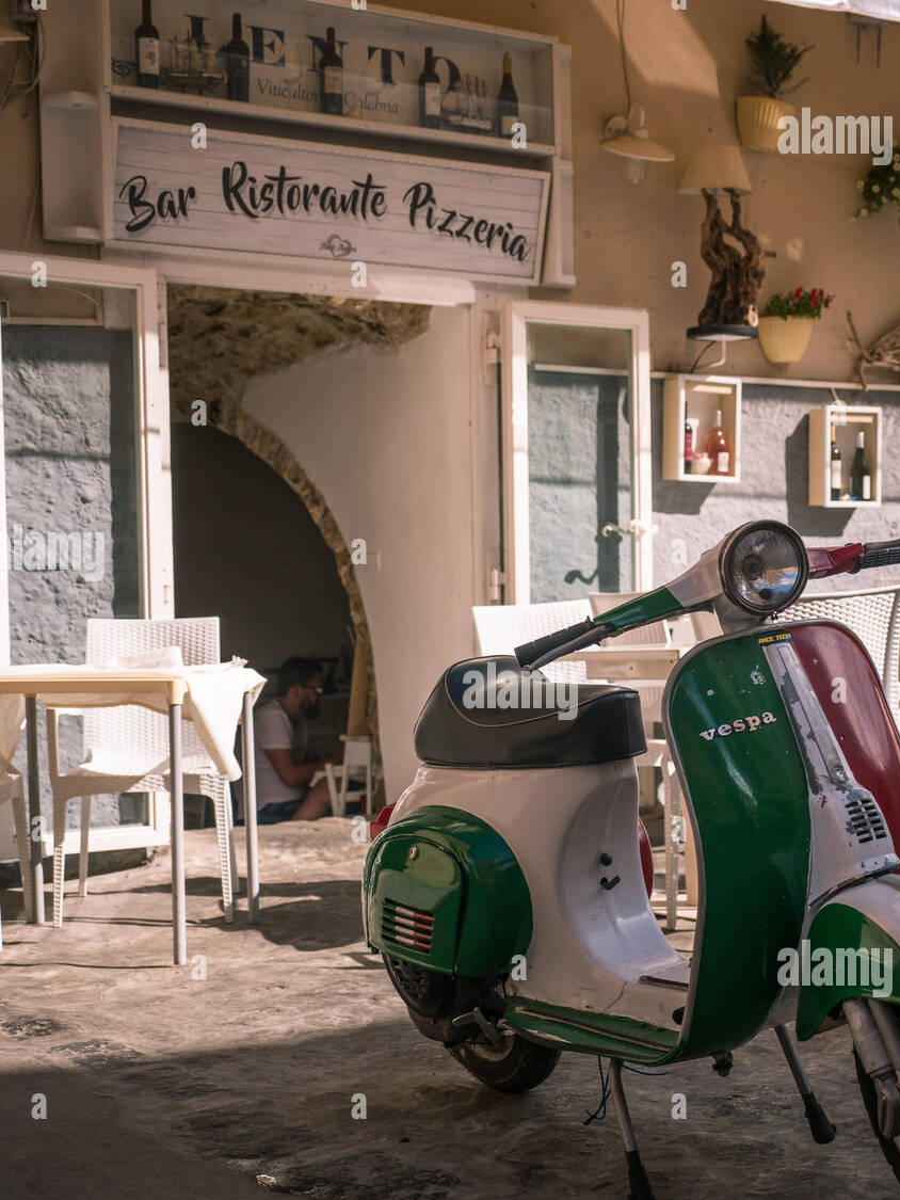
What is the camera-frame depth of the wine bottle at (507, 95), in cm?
646.5
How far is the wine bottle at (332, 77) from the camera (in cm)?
607.0
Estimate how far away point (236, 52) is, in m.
5.85
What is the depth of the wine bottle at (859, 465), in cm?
760.9
